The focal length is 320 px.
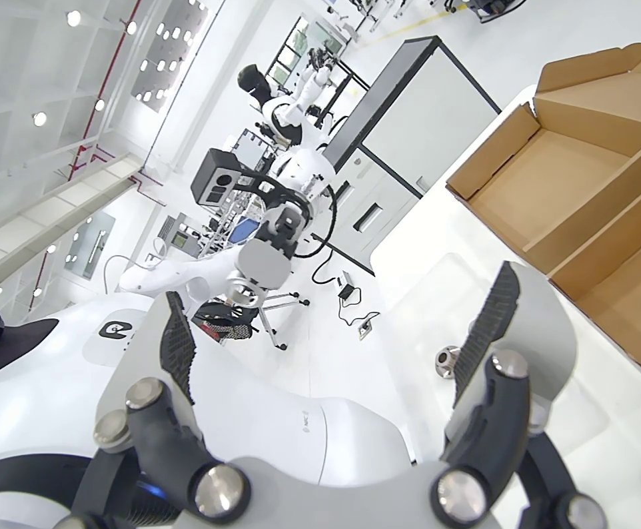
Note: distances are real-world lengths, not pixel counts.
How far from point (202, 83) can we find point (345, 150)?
224.60 inches

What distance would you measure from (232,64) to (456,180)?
19.666 ft

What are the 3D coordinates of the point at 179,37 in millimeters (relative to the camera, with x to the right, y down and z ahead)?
(-2355, -3740, 5429)

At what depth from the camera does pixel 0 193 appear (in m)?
4.743

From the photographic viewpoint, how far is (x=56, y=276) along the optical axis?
605.0cm

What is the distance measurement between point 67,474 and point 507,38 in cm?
336.0

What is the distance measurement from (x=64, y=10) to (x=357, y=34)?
403.8cm

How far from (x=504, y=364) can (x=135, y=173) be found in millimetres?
7249

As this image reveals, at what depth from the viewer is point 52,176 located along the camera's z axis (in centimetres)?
558.8

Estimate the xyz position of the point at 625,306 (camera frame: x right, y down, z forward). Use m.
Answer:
(0.362, 0.049, 0.339)

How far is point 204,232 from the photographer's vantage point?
5.912 meters

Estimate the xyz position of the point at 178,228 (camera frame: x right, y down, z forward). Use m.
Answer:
(-2.626, -0.631, 6.051)

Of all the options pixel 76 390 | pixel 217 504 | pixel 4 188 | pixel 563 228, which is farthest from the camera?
pixel 4 188

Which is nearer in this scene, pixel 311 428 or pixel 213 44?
pixel 311 428

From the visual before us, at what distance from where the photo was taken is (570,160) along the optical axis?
517 millimetres

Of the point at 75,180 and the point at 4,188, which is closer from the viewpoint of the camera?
the point at 4,188

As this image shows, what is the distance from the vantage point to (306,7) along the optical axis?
4.988m

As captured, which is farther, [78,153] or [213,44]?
[78,153]

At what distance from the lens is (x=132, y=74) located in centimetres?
566.6

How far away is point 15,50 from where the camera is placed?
406.7 centimetres

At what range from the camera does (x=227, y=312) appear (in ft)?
10.423

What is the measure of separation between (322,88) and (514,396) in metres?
2.191

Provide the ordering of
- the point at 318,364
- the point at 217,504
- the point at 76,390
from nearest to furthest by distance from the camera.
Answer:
1. the point at 217,504
2. the point at 76,390
3. the point at 318,364
